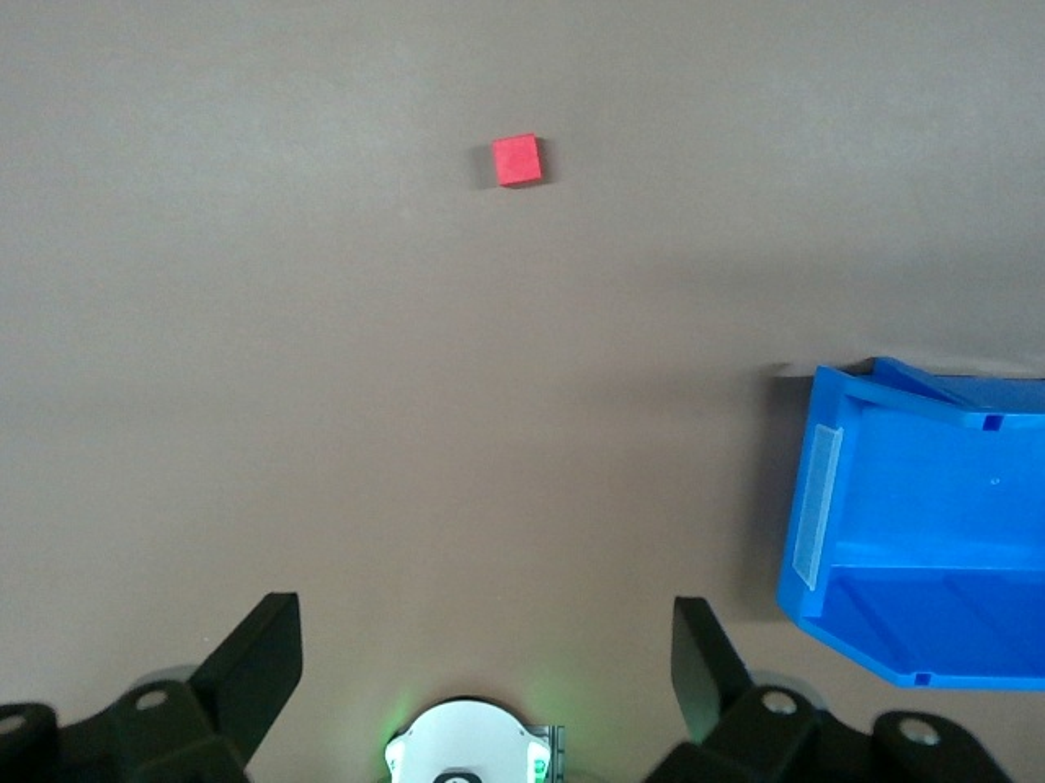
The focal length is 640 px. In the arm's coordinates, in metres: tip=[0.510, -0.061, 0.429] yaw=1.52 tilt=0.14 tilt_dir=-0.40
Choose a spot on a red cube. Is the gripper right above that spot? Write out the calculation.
Red cube: at (518, 160)
Where the gripper would land: (537, 365)
Error right in the image ≈ -0.011 m
Error up in the image ≈ 0.173 m
Image right, in the arm's axes = (cos(yaw), sin(yaw)) = (cos(1.52), sin(1.52)) = (0.051, 0.999)
Image up, in the arm's axes = (-sin(yaw), cos(yaw)) = (-0.999, 0.051)
Move = error right · image right + error up · image up = -0.011 · (0.051, 0.999) + 0.173 · (-0.999, 0.051) = (-0.173, -0.002) m
Target = tip + move = (0.510, -0.061) + (-0.173, -0.002) = (0.337, -0.063) m
Distance to move = √((-0.173)² + (-0.002)²) = 0.173 m
Lined up (within 0.02 m)? 0.173 ≥ 0.02, so no
